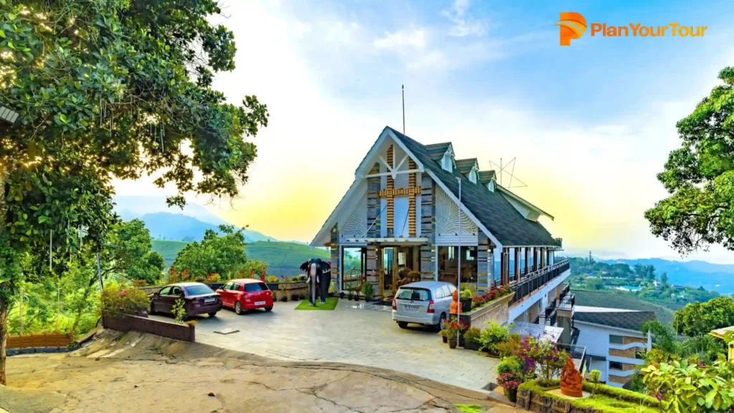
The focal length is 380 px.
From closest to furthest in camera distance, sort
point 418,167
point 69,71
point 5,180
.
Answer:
point 69,71 < point 5,180 < point 418,167

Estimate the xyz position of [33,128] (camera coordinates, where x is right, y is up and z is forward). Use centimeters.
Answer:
(-627, 146, 714)

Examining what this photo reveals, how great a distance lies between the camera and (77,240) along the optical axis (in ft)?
28.0

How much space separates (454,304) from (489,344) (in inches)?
64.2

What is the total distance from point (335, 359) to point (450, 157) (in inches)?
646

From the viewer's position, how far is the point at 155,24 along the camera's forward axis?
358 inches

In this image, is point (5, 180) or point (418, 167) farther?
point (418, 167)

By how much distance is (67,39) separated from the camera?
609 cm

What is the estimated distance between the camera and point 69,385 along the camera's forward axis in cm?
900

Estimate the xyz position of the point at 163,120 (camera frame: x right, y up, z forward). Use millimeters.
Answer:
(-4609, 1952, 8594)

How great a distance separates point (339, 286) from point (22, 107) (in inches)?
684

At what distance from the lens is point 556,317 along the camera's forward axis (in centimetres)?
3080

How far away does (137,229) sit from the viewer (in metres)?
28.4

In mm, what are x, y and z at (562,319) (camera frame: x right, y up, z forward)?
(16616, -9604, 32344)

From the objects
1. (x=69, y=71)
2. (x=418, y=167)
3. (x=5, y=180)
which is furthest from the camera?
(x=418, y=167)

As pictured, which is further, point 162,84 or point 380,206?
point 380,206

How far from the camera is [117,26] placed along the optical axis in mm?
6641

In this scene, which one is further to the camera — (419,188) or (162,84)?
(419,188)

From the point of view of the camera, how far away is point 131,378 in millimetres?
9445

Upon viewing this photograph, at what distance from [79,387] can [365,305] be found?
12.3 meters

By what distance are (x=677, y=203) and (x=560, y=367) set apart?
32.0 feet

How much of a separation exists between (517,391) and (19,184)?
34.1ft

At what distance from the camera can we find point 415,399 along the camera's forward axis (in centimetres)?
725
